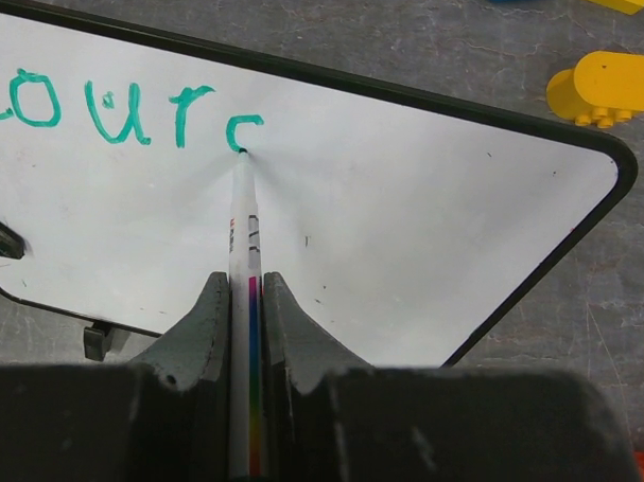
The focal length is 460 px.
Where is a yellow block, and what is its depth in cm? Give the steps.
Location: (614, 87)
Edges: (592, 52), (622, 121)
Apparent size = sqrt((622 - 592)**2 + (121 - 52)**2) = 75 px
Actual size ~ 5.1 cm
Distance = focal length * actual size / apparent size = 460 * 5.1 / 75 = 31.3 cm
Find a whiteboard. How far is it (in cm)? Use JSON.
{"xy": [423, 203], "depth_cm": 19.1}
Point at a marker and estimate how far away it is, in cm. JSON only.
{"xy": [245, 278], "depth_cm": 13.0}
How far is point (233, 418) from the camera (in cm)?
9.0
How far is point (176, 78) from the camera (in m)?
0.171
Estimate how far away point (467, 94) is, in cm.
33.9
